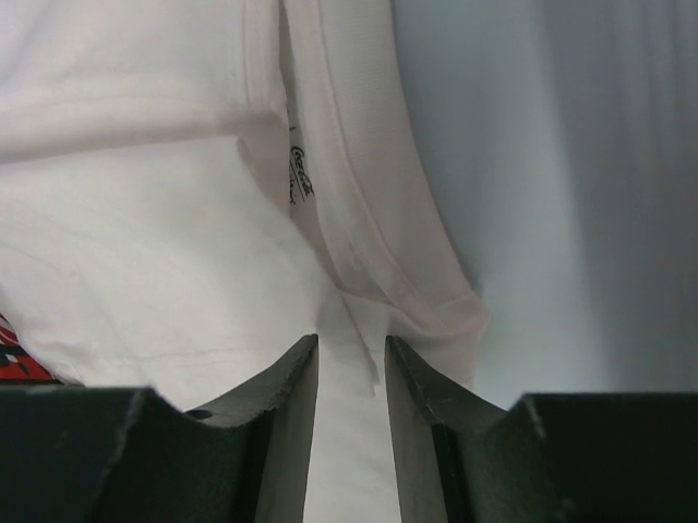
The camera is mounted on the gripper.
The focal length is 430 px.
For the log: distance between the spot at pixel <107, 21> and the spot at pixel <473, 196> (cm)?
11.6
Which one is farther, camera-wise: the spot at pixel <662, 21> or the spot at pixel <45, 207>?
spot at pixel <45, 207>
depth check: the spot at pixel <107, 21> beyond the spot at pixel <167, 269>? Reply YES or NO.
NO
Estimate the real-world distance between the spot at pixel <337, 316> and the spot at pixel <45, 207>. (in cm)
12.0
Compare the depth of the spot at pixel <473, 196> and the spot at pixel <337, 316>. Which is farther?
spot at pixel <337, 316>
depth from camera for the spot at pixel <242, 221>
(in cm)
13.7
